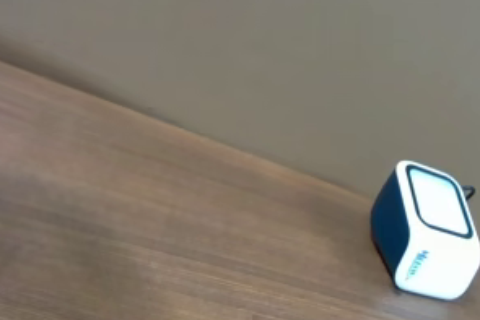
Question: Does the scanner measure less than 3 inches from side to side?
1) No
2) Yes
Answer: 1) No

